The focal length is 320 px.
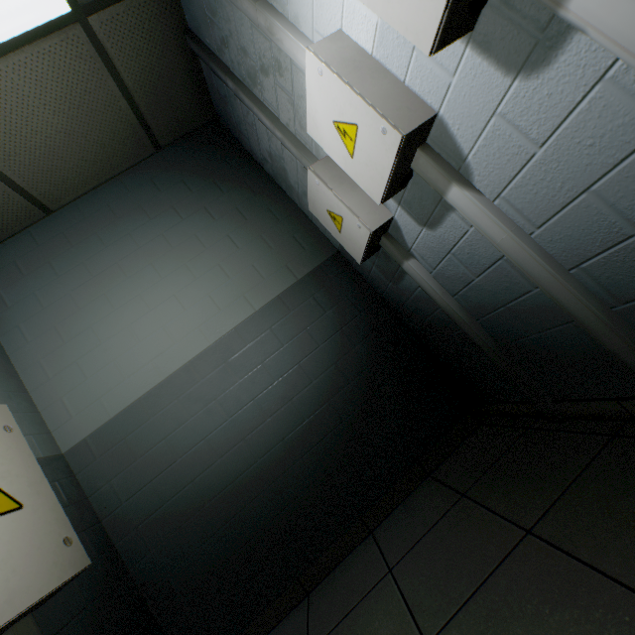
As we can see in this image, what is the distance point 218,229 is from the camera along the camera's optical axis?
255 centimetres

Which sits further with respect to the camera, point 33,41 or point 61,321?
point 61,321

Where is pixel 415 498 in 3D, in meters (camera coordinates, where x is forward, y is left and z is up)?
(1.93, -0.59, -1.10)

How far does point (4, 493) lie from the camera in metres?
1.31

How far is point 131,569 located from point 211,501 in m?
0.57

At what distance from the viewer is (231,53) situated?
1.93 m

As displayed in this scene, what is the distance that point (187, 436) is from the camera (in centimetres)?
212

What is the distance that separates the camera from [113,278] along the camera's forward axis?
242 cm

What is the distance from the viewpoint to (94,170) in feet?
8.21

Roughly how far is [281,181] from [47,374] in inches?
87.4

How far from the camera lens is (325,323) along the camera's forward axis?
7.70ft

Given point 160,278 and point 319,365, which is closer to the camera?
point 319,365

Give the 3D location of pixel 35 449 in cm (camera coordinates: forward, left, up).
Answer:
(190, 169, -79)

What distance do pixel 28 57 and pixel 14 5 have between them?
0.75 feet

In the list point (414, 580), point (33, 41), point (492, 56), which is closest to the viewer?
point (492, 56)

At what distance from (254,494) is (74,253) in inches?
88.5

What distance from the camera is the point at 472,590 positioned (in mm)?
1071

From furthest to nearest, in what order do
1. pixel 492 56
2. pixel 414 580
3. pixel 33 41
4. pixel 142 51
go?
pixel 142 51 → pixel 33 41 → pixel 414 580 → pixel 492 56

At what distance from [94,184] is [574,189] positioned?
10.3 feet

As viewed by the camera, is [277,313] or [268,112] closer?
[268,112]

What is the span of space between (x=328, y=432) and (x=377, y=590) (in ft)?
2.84

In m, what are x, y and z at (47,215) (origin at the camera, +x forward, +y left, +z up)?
(2.55, 2.17, 0.82)

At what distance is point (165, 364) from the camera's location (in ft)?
7.36
